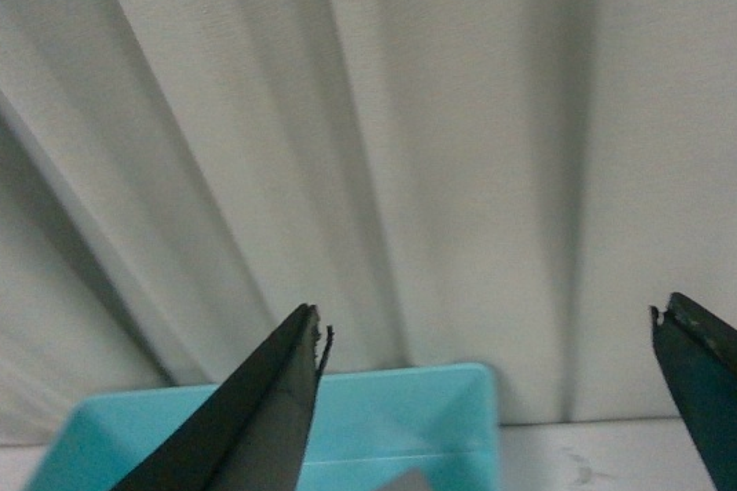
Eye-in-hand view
The side offset from the fingertips to the blue box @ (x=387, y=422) works out to 0.033 m left.
